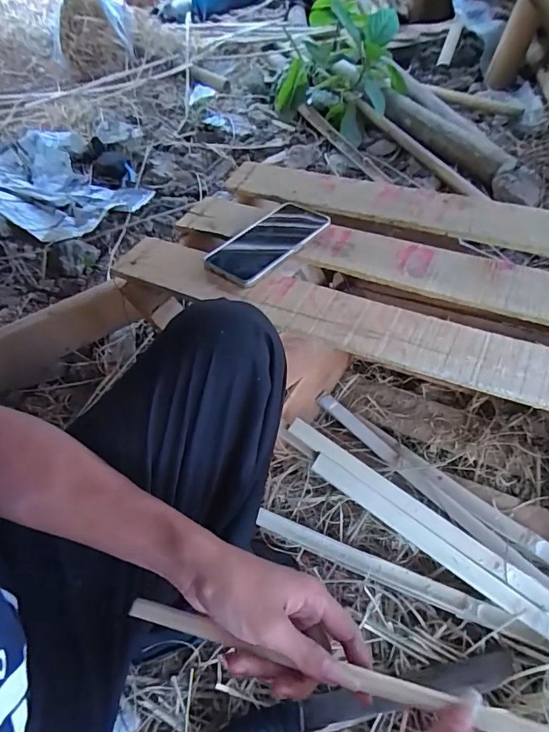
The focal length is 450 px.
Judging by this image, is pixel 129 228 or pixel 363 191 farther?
pixel 129 228

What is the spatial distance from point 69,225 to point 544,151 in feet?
3.996

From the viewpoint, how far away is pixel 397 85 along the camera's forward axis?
1.375 meters

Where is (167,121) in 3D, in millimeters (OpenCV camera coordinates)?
(-324, -739, 1459)

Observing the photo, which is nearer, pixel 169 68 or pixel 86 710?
pixel 86 710

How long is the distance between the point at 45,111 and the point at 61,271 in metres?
0.683

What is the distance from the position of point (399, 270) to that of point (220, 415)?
299mm

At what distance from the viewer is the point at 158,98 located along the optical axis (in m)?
1.486

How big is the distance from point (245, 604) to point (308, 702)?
12.76 inches

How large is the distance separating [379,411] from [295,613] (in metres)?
0.468

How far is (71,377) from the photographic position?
862 mm

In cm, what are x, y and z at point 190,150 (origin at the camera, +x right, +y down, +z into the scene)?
(-23.4, -59.8, 133.5)

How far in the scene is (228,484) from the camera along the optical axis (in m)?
0.384

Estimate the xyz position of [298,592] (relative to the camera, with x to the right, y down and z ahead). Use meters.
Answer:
(0.017, 0.161, 0.305)

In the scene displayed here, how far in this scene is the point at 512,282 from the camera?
51.2 cm

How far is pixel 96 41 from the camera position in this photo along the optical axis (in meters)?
1.485

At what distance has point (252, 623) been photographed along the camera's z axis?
286 mm

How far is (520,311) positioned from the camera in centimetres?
48.2

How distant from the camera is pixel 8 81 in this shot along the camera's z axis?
1.462 meters

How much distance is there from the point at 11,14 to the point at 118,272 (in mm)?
1795

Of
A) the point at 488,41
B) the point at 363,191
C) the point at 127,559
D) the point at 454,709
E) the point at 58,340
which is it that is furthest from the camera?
the point at 488,41

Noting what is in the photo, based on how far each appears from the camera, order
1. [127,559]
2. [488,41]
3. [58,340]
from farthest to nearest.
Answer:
[488,41] → [58,340] → [127,559]
